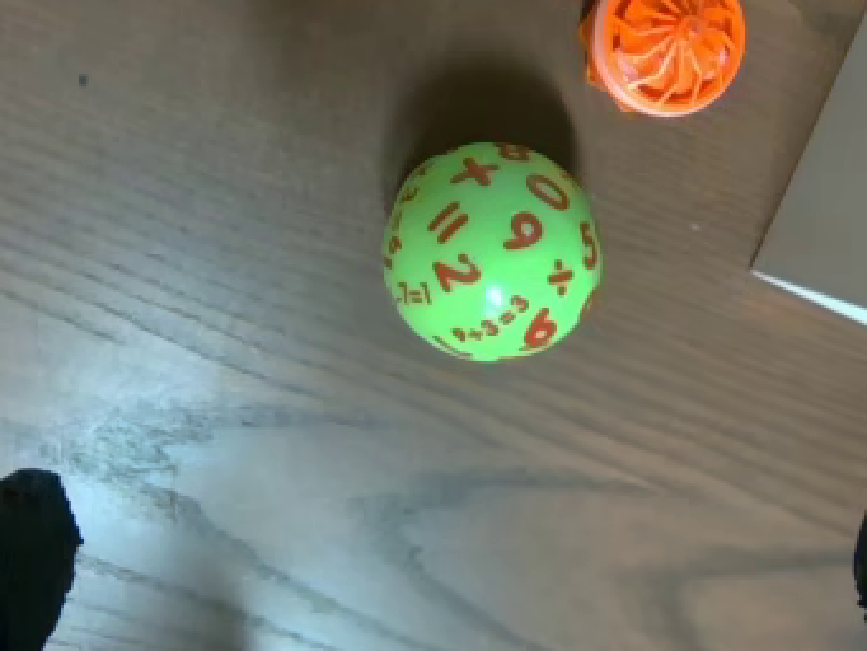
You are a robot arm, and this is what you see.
Pulling the orange disc toward the side edge of the photo it's farthest from: right or left?
Answer:
left
Compared with the right side of the image, does the left side show less or more of the orange disc?
Answer:
less
If the image is read out row by row starting from the top, is the orange disc reached after the green number ball?
Answer:
no
